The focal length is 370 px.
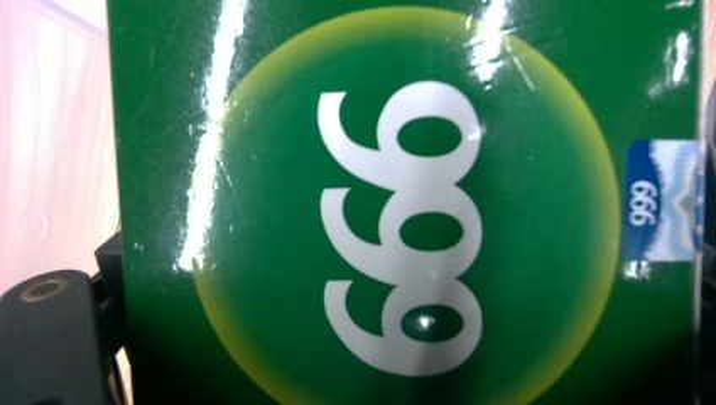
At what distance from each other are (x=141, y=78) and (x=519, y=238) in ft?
0.23

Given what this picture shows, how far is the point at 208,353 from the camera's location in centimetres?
6.7

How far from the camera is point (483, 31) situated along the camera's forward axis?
2.36 inches

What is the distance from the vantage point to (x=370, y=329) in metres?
0.07

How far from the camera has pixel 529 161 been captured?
62 mm

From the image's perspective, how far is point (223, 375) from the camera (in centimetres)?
6.7

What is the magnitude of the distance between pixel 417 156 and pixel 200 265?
4.3 centimetres

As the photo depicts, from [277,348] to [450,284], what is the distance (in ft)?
0.11

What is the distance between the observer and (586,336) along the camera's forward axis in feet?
0.21

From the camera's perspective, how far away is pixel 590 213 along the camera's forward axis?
0.06 metres

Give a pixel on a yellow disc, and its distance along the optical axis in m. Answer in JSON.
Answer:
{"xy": [406, 210], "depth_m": 0.063}

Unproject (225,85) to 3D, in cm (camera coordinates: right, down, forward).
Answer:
(-2.3, -2.0, 6.3)

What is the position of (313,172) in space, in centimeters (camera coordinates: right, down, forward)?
(-0.8, -0.5, 6.3)

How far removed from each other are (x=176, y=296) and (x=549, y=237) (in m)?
0.07

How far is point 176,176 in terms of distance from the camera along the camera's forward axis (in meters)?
0.07
